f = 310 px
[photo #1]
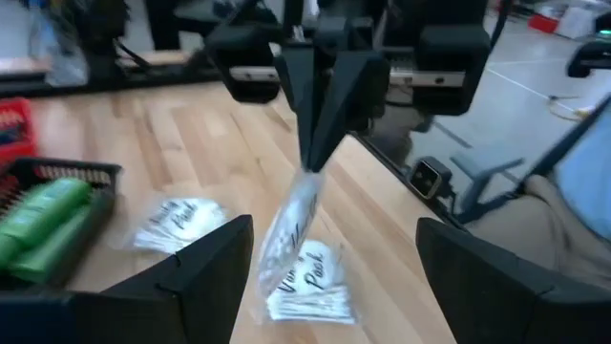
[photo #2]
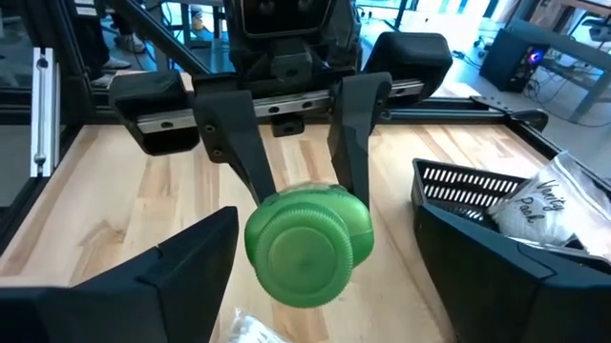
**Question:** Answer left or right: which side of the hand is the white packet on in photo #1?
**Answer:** Left

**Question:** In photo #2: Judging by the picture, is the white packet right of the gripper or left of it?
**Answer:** Right

